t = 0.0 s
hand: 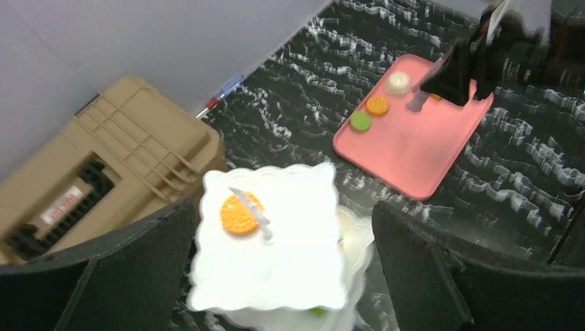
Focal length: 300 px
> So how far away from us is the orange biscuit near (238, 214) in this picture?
310 mm.
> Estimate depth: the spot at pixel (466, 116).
612 mm.
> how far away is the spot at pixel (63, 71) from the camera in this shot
474 mm.
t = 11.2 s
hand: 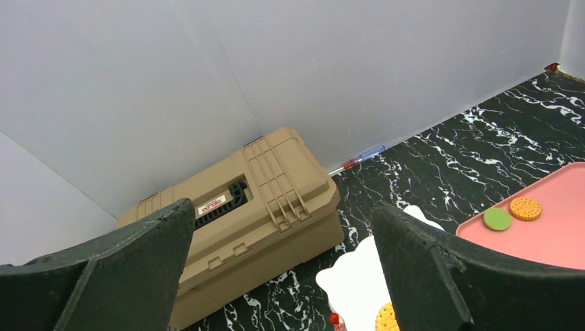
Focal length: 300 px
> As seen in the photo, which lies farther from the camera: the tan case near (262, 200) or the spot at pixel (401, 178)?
The spot at pixel (401, 178).
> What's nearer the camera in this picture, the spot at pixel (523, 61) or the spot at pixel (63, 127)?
The spot at pixel (63, 127).
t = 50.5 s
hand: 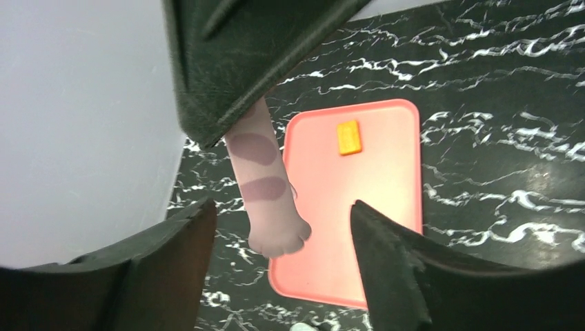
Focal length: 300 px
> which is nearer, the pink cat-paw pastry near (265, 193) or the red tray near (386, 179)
The pink cat-paw pastry.
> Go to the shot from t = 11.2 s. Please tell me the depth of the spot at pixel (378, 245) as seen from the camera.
141 mm.
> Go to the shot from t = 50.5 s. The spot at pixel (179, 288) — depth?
107 mm.
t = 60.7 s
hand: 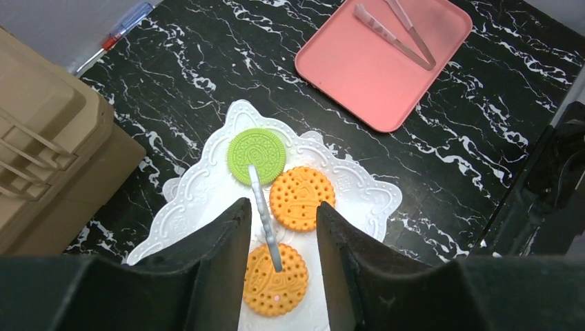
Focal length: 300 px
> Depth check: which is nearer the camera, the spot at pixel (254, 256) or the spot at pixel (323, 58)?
The spot at pixel (254, 256).
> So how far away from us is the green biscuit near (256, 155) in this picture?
223 mm.
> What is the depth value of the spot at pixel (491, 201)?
491 mm.
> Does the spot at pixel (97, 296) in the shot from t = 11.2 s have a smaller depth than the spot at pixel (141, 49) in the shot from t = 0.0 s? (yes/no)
Yes.
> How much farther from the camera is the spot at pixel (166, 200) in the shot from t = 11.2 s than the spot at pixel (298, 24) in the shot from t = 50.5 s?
530 mm.
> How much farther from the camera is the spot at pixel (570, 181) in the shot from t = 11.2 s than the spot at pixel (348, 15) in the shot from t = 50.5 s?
492 mm.
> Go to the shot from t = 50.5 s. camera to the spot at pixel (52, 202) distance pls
474 mm.
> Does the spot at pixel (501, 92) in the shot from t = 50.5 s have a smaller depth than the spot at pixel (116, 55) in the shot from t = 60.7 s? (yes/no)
Yes.
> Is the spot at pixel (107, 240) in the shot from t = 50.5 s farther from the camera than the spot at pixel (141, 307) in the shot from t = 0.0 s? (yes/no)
Yes.
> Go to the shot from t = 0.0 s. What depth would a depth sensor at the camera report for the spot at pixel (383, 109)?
635 mm.
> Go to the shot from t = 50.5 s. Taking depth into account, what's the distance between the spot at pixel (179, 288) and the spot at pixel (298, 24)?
96 mm.
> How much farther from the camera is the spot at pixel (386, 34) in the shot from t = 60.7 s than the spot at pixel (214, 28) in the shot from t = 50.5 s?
456 mm.
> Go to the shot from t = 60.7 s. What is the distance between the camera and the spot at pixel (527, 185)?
495 mm.
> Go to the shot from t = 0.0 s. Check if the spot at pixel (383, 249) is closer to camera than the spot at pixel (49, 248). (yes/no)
Yes.
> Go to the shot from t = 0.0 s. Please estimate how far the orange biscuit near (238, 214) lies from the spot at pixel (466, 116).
542 mm.
